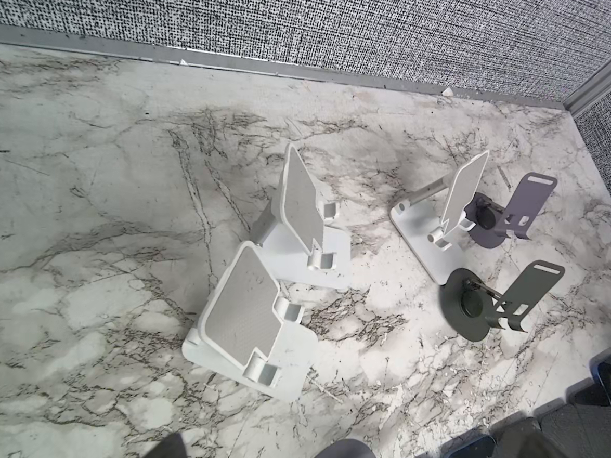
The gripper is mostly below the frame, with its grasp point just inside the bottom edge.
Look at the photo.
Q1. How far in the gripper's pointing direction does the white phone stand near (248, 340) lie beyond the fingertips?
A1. 0.134 meters

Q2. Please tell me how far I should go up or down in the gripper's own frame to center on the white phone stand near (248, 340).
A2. down: 0.074 meters

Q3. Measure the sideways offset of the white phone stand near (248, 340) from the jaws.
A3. left: 0.070 meters

